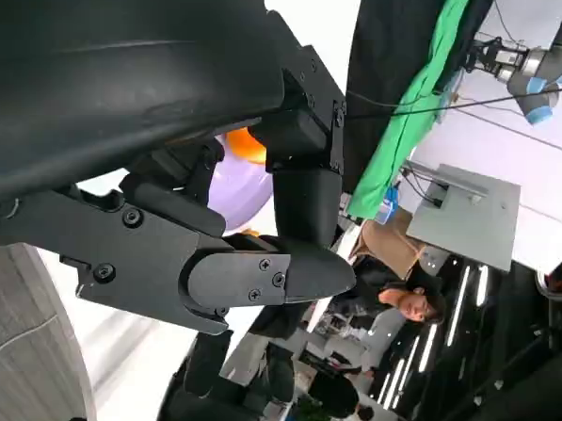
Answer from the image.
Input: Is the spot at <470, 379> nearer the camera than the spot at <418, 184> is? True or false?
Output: False.
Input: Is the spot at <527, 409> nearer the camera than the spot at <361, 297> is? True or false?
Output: False.
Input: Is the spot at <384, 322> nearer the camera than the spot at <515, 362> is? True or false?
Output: False.
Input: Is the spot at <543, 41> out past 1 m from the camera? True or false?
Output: True.
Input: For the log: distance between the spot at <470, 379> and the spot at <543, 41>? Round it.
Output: 4.0 m.
